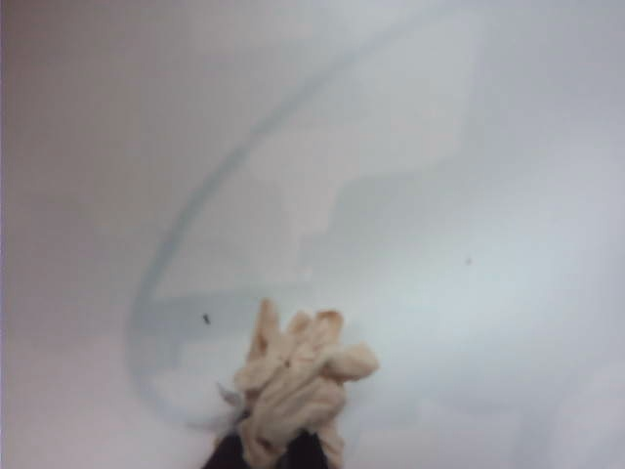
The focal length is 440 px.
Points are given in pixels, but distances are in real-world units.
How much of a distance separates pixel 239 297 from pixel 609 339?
0.362 feet

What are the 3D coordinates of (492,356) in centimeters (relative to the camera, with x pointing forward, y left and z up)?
(13.0, -5.0, -3.5)

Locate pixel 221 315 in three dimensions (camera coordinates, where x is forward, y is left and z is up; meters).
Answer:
(0.122, 0.027, -0.022)

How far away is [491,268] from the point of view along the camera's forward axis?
0.423 feet

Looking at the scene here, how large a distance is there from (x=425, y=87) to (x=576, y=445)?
11.5cm

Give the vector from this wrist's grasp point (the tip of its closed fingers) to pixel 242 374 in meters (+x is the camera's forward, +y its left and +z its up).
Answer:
(0.013, 0.010, 0.004)

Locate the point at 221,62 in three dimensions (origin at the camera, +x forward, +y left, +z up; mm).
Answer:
(120, 27, 47)

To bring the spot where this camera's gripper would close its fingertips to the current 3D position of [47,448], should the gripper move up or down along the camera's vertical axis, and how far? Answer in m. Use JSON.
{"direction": "down", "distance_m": 0.019}

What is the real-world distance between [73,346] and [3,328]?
1.8 centimetres

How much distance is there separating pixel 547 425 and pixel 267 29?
13.9 centimetres

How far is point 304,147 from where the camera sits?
0.402 ft

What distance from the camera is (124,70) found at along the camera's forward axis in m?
0.117

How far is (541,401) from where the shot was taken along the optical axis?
0.132 meters

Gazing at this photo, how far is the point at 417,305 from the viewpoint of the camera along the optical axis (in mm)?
127

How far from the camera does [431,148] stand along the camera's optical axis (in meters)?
0.126

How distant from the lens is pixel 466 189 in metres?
0.127

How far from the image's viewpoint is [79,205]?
0.385 feet

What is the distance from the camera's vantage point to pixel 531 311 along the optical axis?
0.428 feet

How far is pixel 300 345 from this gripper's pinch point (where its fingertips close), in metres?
0.026

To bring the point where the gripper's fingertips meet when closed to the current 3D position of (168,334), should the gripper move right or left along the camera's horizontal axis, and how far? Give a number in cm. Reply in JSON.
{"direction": "left", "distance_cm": 3.2}

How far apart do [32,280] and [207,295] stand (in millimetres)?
45
